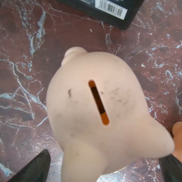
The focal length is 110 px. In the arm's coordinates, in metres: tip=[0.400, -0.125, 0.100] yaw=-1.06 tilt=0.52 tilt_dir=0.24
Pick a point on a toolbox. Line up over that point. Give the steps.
Toolbox: at (108, 7)
Spot straight below the gripper: (95, 126)
Error right in the image ≈ 0.013 m
Error up in the image ≈ 0.151 m
Image right, in the arm's axes = (cos(yaw), sin(yaw)) = (cos(-1.06), sin(-1.06)) = (0.489, -0.872)
Image up, in the arm's axes = (-sin(yaw), cos(yaw)) = (0.872, 0.489)
Move = error right · image right + error up · image up = 0.013 · (0.489, -0.872) + 0.151 · (0.872, 0.489) = (0.138, 0.063) m
Target = tip + move = (0.400, -0.125) + (0.138, 0.063) = (0.538, -0.062) m
Length of the move = √(0.138² + 0.063²) = 0.152 m
Lined up already (within 0.02 m)? 0.152 ≥ 0.02, so no
